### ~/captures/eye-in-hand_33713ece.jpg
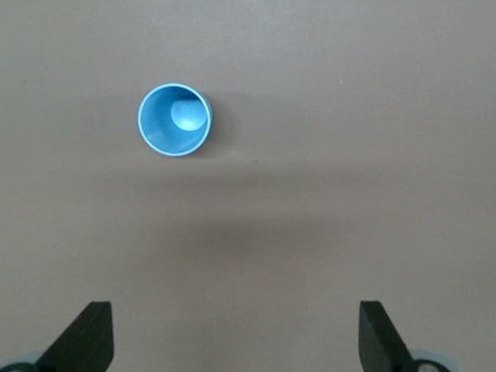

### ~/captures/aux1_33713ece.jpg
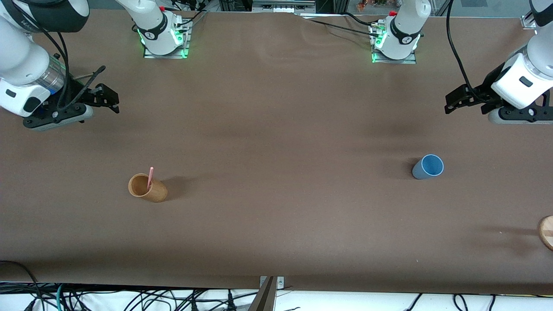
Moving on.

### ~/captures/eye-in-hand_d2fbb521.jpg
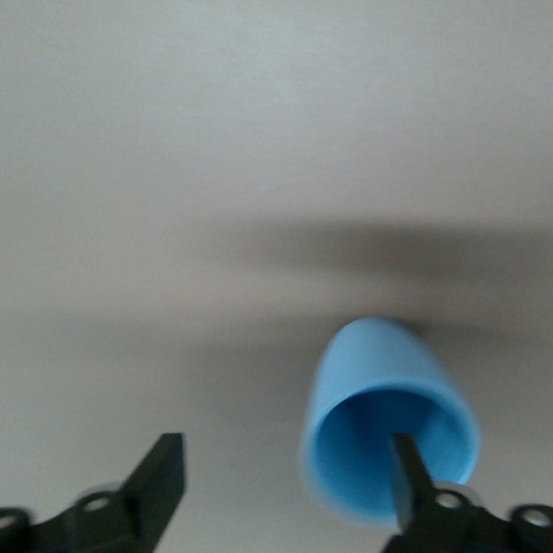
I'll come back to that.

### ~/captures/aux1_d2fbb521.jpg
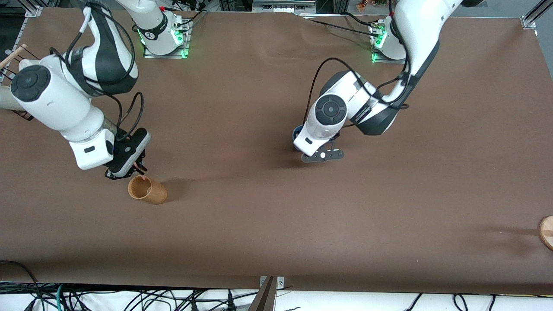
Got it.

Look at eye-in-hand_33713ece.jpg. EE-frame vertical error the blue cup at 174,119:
3 inches up
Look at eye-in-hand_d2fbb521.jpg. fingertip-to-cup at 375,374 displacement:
2 inches right / 1 inch up / 2 inches forward
